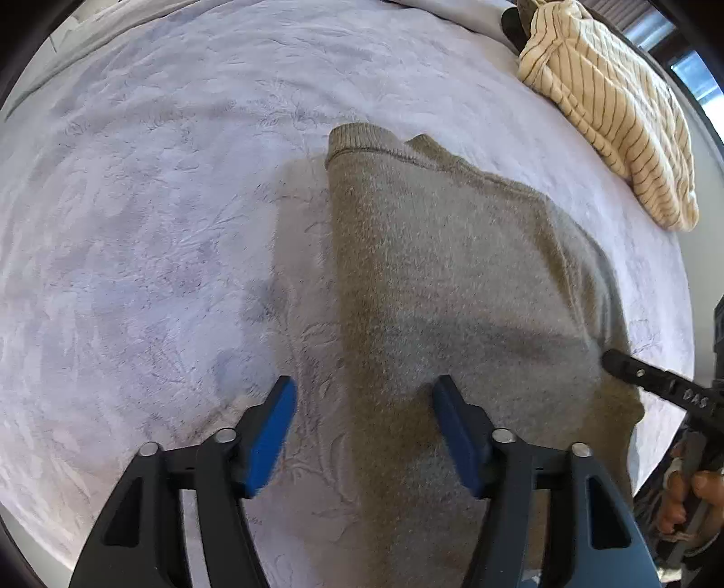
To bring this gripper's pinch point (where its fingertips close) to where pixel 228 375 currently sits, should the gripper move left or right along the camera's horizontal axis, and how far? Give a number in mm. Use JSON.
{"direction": "left", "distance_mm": 75}

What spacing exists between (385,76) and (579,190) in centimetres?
24.1

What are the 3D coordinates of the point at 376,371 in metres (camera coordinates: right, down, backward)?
(0.006, 0.028, -0.118)

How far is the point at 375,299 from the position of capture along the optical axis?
0.407 feet

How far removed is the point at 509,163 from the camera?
205 millimetres

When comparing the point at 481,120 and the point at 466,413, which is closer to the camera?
the point at 466,413

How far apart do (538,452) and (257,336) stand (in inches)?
5.66

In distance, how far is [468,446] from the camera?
7.6 cm

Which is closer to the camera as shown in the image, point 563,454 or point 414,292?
point 563,454

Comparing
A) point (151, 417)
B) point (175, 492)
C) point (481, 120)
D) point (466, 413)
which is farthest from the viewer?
point (481, 120)

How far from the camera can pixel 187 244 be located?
14.5cm

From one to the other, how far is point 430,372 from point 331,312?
0.063 m

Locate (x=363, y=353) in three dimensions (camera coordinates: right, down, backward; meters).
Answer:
(0.000, 0.021, -0.120)

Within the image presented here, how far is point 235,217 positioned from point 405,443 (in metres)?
0.158

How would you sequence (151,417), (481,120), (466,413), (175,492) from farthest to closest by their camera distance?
(481,120), (151,417), (466,413), (175,492)

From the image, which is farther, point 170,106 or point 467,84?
point 467,84

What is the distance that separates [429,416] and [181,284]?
15.4 centimetres

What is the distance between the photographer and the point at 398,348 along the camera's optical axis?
0.397ft

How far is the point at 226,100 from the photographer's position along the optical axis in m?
0.159

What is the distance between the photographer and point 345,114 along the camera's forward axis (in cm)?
17.8

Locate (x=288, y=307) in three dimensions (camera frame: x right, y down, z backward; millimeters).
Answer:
(-42, 1, -153)

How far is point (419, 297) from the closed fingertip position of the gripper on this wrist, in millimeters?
46

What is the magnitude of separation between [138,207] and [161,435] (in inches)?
6.08

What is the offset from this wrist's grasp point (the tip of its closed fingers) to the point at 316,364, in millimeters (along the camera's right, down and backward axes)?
(-25, -3, -15)

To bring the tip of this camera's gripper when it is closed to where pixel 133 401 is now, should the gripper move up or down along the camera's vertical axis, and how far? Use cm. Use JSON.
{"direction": "down", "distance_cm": 2.6}

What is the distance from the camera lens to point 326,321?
152 millimetres

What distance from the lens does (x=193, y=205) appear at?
0.488 ft
